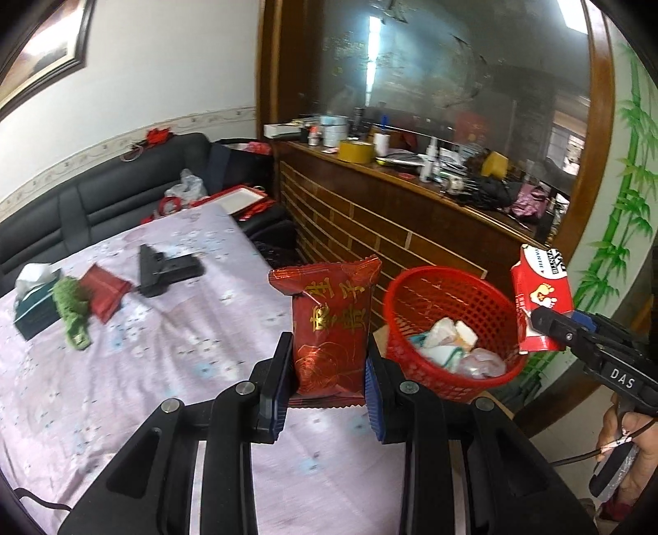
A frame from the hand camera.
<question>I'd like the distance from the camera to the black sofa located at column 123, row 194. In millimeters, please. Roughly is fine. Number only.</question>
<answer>948</answer>
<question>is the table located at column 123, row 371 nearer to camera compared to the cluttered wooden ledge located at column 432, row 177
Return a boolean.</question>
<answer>true</answer>
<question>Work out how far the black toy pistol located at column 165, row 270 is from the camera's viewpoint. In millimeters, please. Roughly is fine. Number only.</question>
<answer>343</answer>
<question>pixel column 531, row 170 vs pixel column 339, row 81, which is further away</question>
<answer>pixel column 339, row 81</answer>
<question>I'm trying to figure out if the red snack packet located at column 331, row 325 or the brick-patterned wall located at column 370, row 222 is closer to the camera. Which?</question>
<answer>red snack packet</answer>
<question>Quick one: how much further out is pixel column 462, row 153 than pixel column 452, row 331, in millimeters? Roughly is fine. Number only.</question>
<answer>189</answer>
